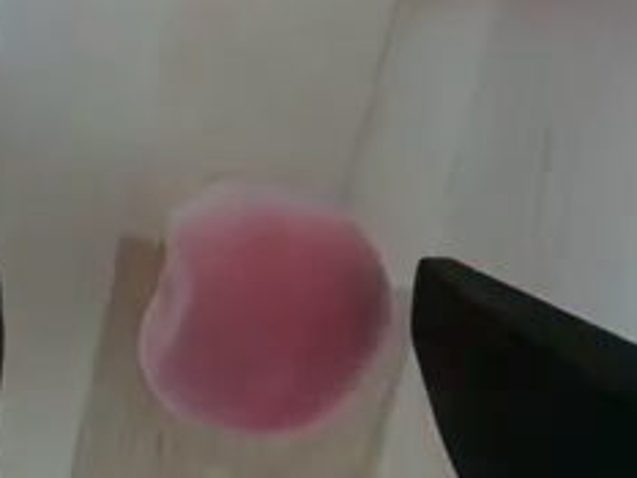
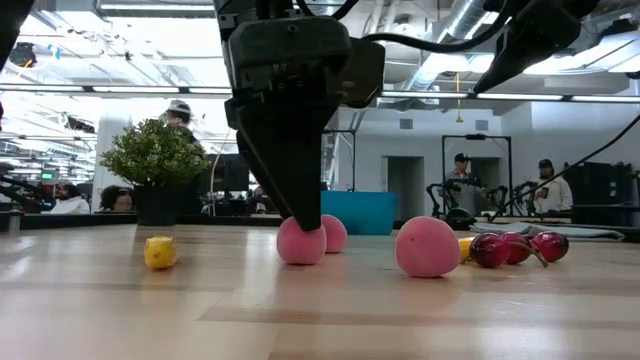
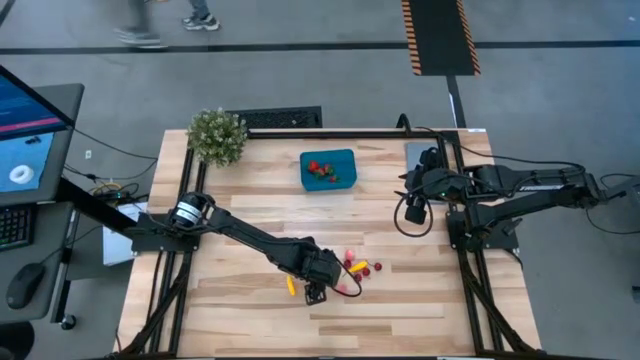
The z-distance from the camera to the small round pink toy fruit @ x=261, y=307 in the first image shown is 11.1 cm.
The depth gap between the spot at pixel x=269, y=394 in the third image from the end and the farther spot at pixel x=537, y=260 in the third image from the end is 3.0 cm.
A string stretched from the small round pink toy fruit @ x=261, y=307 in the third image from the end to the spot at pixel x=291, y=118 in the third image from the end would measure 3.2 cm.
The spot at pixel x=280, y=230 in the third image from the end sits 11.3 cm from the camera.
